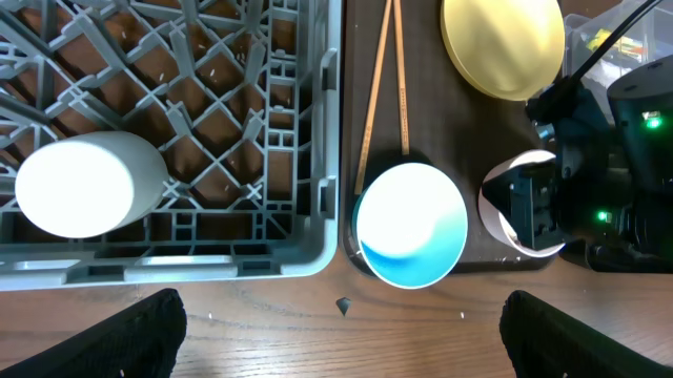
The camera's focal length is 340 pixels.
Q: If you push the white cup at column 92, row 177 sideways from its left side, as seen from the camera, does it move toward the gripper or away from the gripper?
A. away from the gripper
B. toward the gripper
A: B. toward the gripper
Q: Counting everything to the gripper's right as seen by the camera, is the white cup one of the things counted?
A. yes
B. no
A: B. no
